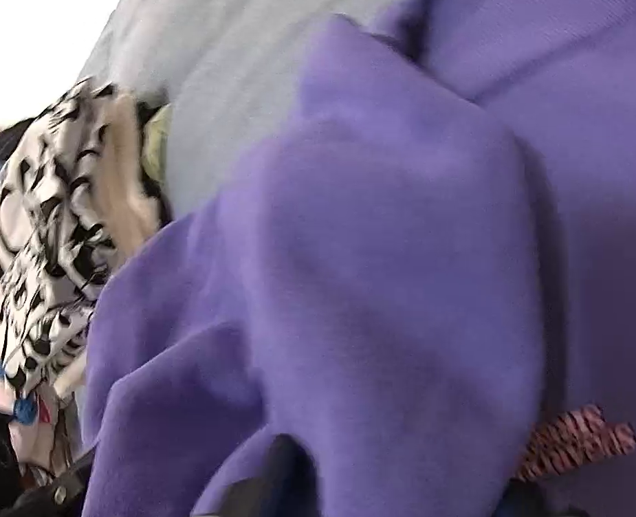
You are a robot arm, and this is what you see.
**Question:** Depth of the spot at [69, 146] from the viewer, in centimeters?
**Answer:** Roughly 34 centimeters

**Question:** I want to know how far the spot at [623, 265] is from the camera. [centimeters]
**Answer:** Roughly 11 centimeters

**Question:** Which of the spot at [67, 152] and the spot at [432, 203] is at the greater distance from the camera?
**Answer:** The spot at [67, 152]

**Question:** What's the range from the camera to the spot at [448, 230], in centimeters?
**Answer:** Roughly 11 centimeters

**Question:** the camera and the spot at [311, 293] more than 30 centimeters apart? Yes or no?
**Answer:** No

